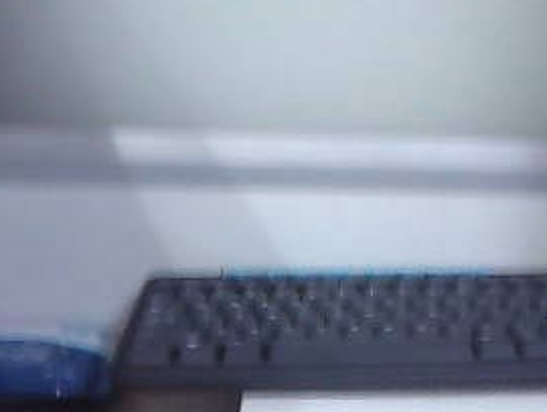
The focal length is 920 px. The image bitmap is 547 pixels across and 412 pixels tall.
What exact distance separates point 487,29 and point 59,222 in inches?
12.32

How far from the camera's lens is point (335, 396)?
0.502 metres

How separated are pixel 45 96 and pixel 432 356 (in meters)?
0.314

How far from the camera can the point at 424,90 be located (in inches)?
24.15

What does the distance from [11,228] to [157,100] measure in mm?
129

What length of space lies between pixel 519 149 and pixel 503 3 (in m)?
0.098

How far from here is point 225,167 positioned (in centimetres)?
61.8

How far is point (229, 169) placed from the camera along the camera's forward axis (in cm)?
61.8

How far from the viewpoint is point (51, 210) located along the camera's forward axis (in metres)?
0.631

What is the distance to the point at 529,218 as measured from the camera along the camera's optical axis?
2.024 feet

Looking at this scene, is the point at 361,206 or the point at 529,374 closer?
the point at 529,374

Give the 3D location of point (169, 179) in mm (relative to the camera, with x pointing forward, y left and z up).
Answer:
(621, 69, 18)

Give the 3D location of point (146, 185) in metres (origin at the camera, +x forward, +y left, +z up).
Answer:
(0.624, 0.084, 0.014)

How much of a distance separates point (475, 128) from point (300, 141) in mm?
120

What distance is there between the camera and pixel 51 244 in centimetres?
63.8

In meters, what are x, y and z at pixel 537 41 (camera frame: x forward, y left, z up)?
(0.598, -0.176, 0.110)

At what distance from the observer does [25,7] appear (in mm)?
615

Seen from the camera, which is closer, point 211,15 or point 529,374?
point 529,374

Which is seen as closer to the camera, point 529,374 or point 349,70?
point 529,374

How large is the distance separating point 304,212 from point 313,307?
0.274 feet

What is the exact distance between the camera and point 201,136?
0.626 m
